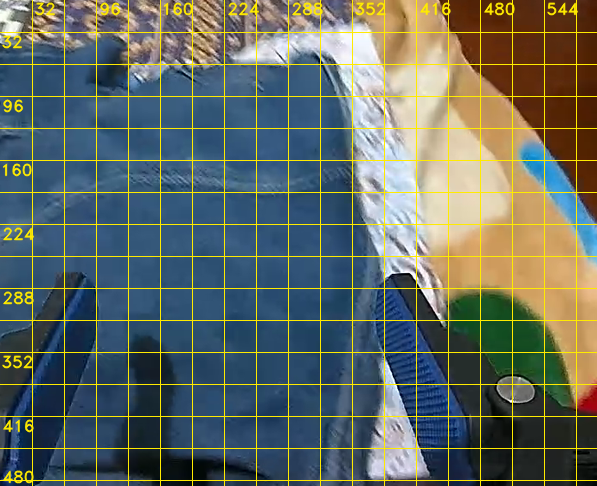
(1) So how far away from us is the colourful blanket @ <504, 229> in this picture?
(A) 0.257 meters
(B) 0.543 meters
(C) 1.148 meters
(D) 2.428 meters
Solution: A
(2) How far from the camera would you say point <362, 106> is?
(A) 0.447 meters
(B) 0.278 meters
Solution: B
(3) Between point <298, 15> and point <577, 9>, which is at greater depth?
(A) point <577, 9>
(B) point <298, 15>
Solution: A
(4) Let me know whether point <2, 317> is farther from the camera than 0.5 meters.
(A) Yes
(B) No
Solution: B
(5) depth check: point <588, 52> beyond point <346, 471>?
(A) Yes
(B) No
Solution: A
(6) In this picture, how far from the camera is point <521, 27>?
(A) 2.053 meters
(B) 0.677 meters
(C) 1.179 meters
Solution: C
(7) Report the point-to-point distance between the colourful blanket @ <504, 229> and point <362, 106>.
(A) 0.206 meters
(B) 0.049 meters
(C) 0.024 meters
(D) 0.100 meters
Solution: D
